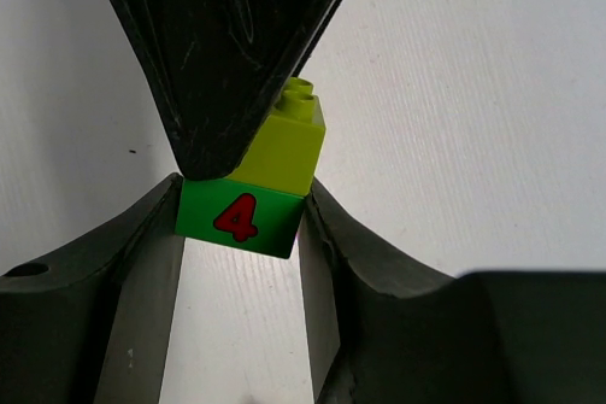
which way should the green brick at pixel x=206, y=200 move sideways to be horizontally centered in the image? one word please.
=> right
Given the location of the green brick at pixel x=206, y=200, what camera-frame translation (left/right, up/down, forward/back) would bring the lime-and-green lego at pixel x=278, y=162 to it? [inches]
=> left by 0.7 inches / down by 0.4 inches / forward by 0.2 inches
